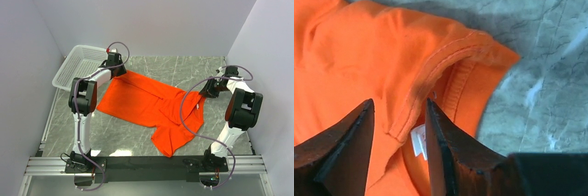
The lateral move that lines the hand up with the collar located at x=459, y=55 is 3.0 cm to the right.
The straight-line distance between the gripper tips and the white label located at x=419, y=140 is 6.0 cm.
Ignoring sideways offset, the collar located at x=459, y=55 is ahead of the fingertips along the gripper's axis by 1.2 cm.
